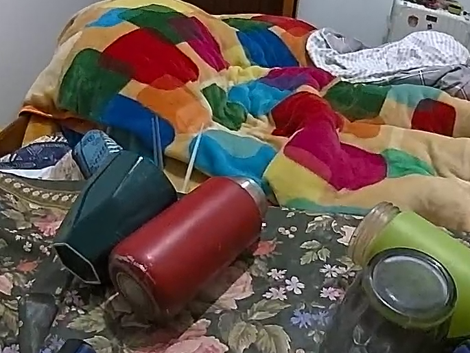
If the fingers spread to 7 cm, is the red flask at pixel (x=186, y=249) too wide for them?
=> no
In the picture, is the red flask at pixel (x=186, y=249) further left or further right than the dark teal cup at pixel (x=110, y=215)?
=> right
